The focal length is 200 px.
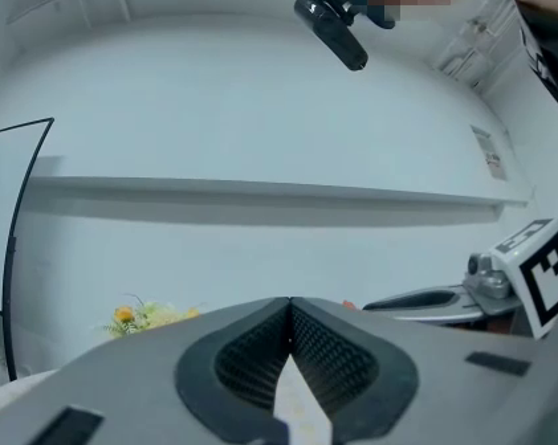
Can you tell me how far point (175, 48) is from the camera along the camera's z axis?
94.6 centimetres

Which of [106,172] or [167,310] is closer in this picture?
[167,310]

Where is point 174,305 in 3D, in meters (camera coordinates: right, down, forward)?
(-0.452, 0.368, 0.799)

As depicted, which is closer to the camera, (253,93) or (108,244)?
(108,244)

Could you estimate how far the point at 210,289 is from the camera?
836 millimetres

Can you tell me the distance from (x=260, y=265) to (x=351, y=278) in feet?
1.444

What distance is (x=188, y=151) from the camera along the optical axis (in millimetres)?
800

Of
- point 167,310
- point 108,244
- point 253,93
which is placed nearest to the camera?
point 167,310

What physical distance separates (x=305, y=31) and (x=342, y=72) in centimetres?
57.5

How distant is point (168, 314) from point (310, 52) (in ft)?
5.320

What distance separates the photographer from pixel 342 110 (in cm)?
98.9

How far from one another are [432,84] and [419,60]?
1.351 feet

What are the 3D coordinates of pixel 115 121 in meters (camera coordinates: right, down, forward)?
(-0.843, -0.492, 0.777)

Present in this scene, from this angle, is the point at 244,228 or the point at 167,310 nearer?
the point at 167,310

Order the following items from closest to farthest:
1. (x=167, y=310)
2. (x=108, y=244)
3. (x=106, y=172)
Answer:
(x=167, y=310) < (x=106, y=172) < (x=108, y=244)

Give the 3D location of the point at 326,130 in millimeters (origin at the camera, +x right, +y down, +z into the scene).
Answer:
(245, -470, 936)

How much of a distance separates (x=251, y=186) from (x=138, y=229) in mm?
575

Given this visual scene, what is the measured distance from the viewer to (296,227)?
3.102 ft

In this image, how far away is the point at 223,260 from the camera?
869mm

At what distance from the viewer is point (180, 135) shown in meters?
0.812

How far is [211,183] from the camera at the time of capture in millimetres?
820

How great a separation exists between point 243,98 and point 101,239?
1.007m

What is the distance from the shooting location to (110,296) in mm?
755
